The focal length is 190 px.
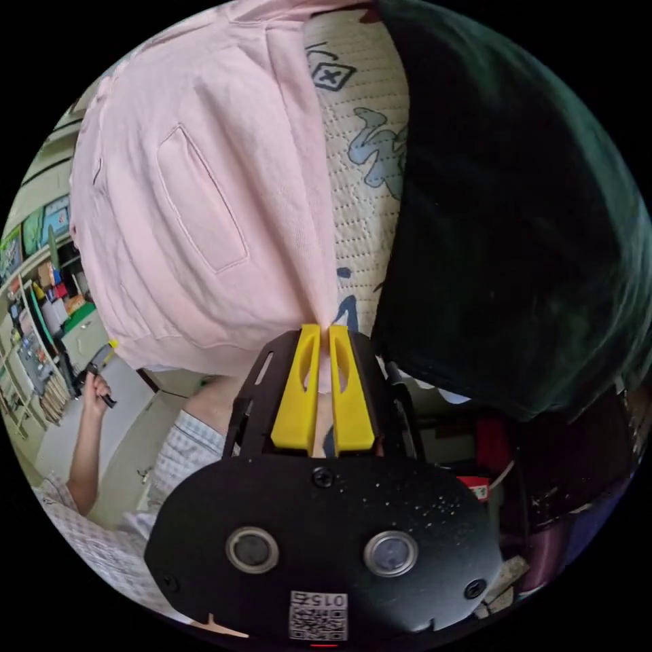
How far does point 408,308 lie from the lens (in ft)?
0.49

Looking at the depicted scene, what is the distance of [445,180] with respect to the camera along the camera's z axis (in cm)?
8.4

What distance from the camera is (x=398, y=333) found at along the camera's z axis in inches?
6.50

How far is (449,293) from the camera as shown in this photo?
126 mm

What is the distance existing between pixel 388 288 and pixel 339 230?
0.212ft

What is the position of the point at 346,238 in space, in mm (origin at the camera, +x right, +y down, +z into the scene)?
(19, -80, 151)

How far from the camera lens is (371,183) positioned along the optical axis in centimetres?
11.8

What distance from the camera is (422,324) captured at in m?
0.15

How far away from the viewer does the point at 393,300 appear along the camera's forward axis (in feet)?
0.50

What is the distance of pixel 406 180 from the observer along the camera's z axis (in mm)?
100

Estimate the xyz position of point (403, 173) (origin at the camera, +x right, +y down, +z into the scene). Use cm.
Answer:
(6.0, -11.7, 10.5)

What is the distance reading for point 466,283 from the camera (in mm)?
115

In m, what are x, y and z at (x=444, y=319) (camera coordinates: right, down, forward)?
(0.100, -0.010, 0.138)
